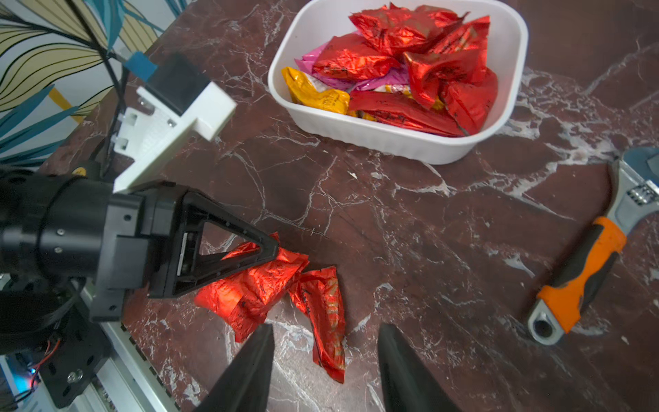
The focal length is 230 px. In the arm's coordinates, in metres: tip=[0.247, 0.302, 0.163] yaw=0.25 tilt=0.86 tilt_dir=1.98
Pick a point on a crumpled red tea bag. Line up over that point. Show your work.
Crumpled red tea bag: pixel (256, 293)
Where the gripper would land: (351, 315)
Offset right in the picture ≈ -0.072 m
Offset up in the picture ≈ 0.017 m
Picture right, in the arm's axes = (cos(yaw), sin(yaw)) = (cos(0.25), sin(0.25)) = (0.969, 0.247)
Picture up, in the arm's axes = (-sin(yaw), cos(yaw)) = (-0.247, 0.969)
Move = offset right * picture right + offset up * picture up = -0.072 * (0.969, 0.247) + 0.017 * (-0.247, 0.969) = (-0.074, -0.001) m
Goal = tip + move = (0.247, 0.302) + (-0.074, -0.001) = (0.173, 0.301) m
Length of the move = sqrt((-0.074)^2 + (-0.001)^2) = 0.074 m
Lined up to begin with (within 0.02 m)? 0.074 >= 0.02, so no
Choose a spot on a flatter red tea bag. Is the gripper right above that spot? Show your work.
Flatter red tea bag: pixel (324, 313)
Where the gripper would land: (351, 315)
Offset right in the picture ≈ -0.023 m
Offset up in the picture ≈ 0.003 m
Picture right, in the arm's axes = (cos(yaw), sin(yaw)) = (cos(0.25), sin(0.25)) = (0.969, 0.247)
Picture up, in the arm's axes = (-sin(yaw), cos(yaw)) = (-0.247, 0.969)
Move = offset right * picture right + offset up * picture up = -0.023 * (0.969, 0.247) + 0.003 * (-0.247, 0.969) = (-0.023, -0.003) m
Goal = tip + move = (0.247, 0.302) + (-0.023, -0.003) = (0.224, 0.299) m
Length of the move = sqrt((-0.023)^2 + (-0.003)^2) = 0.023 m
Lined up (within 0.02 m)? 0.023 >= 0.02, so no
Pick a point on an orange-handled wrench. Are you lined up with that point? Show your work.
Orange-handled wrench: pixel (584, 271)
Where the gripper would land: (351, 315)
Offset right in the picture ≈ 0.199 m
Offset up in the picture ≈ 0.036 m
Picture right, in the arm's axes = (cos(yaw), sin(yaw)) = (cos(0.25), sin(0.25)) = (0.969, 0.247)
Picture up, in the arm's axes = (-sin(yaw), cos(yaw)) = (-0.247, 0.969)
Move = offset right * picture right + offset up * picture up = 0.199 * (0.969, 0.247) + 0.036 * (-0.247, 0.969) = (0.184, 0.084) m
Goal = tip + move = (0.247, 0.302) + (0.184, 0.084) = (0.431, 0.386) m
Length of the move = sqrt(0.184^2 + 0.084^2) = 0.202 m
Lined up (within 0.02 m)? 0.202 >= 0.02, so no
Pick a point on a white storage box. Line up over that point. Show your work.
White storage box: pixel (392, 142)
Where the gripper would land: (351, 315)
Offset right in the picture ≈ 0.051 m
Offset up in the picture ≈ 0.154 m
Picture right, in the arm's axes = (cos(yaw), sin(yaw)) = (cos(0.25), sin(0.25)) = (0.969, 0.247)
Picture up, in the arm's axes = (-sin(yaw), cos(yaw)) = (-0.247, 0.969)
Move = offset right * picture right + offset up * picture up = 0.051 * (0.969, 0.247) + 0.154 * (-0.247, 0.969) = (0.011, 0.162) m
Goal = tip + move = (0.247, 0.302) + (0.011, 0.162) = (0.258, 0.464) m
Length of the move = sqrt(0.011^2 + 0.162^2) = 0.162 m
Lined up to begin with (within 0.02 m)? 0.162 >= 0.02, so no
